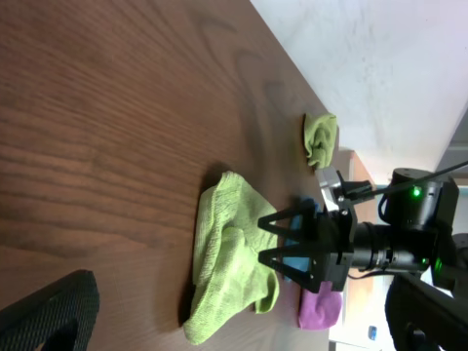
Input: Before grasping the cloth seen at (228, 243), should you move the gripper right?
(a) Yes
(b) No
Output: (b) No
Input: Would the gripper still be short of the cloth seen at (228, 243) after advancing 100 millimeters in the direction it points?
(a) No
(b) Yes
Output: (b) Yes
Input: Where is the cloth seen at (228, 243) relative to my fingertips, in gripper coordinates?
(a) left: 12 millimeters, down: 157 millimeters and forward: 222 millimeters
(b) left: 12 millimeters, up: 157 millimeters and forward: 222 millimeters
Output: (a) left: 12 millimeters, down: 157 millimeters and forward: 222 millimeters
